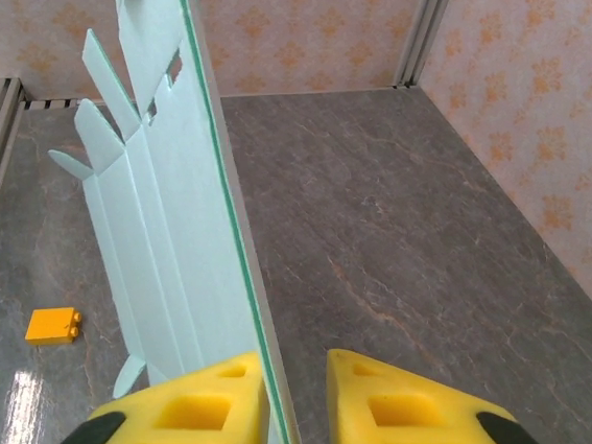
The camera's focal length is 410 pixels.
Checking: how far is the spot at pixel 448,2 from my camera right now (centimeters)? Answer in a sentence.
The spot at pixel 448,2 has a depth from the camera of 72.5 cm.
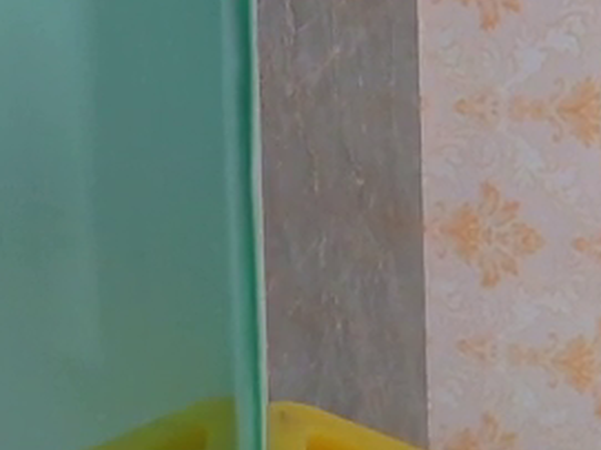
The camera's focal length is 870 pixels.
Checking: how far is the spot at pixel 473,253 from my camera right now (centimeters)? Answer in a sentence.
The spot at pixel 473,253 has a depth from the camera of 49.0 cm.
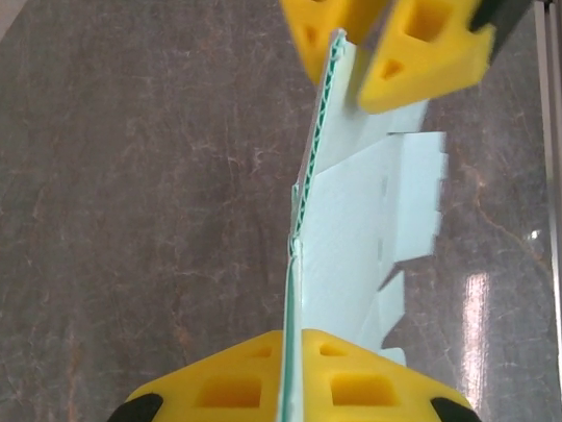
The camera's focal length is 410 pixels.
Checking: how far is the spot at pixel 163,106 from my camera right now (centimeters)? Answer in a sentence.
The spot at pixel 163,106 has a depth from the camera of 49.6 cm.
